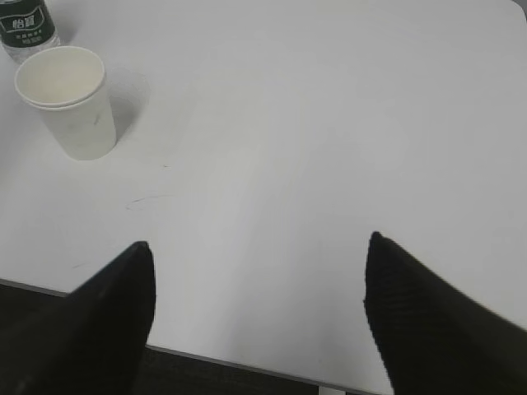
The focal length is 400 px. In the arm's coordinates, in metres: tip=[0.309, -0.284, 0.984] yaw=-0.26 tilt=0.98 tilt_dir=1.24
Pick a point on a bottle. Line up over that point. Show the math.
Bottle: at (28, 32)
Where the gripper would land: (228, 369)
Gap right in the picture: about -0.225 m
Gap up in the picture: about 0.331 m
Picture right, in the arm's axes = (cos(yaw), sin(yaw)) = (cos(-0.26), sin(-0.26)) = (0.966, -0.257)
Picture up, in the arm's axes = (-sin(yaw), cos(yaw)) = (0.257, 0.966)
Move = gap right * picture right + gap up * picture up = -0.225 * (0.966, -0.257) + 0.331 * (0.257, 0.966) = (-0.132, 0.378) m
Goal = tip + move = (0.309, -0.284) + (-0.132, 0.378) = (0.177, 0.094) m
Distance to move = sqrt((-0.132)^2 + 0.378^2) = 0.400 m
Lined up already (within 0.02 m)? 0.400 >= 0.02, so no
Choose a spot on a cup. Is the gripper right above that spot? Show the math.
Cup: at (61, 81)
Where the gripper would land: (228, 369)
Gap right in the picture: about -0.165 m
Gap up in the picture: about 0.244 m
Picture right, in the arm's axes = (cos(yaw), sin(yaw)) = (cos(-0.26), sin(-0.26)) = (0.966, -0.257)
Picture up, in the arm's axes = (-sin(yaw), cos(yaw)) = (0.257, 0.966)
Move = gap right * picture right + gap up * picture up = -0.165 * (0.966, -0.257) + 0.244 * (0.257, 0.966) = (-0.097, 0.278) m
Goal = tip + move = (0.309, -0.284) + (-0.097, 0.278) = (0.212, -0.006) m
Distance to move = sqrt((-0.097)^2 + 0.278^2) = 0.294 m
Lined up (within 0.02 m)? 0.294 >= 0.02, so no
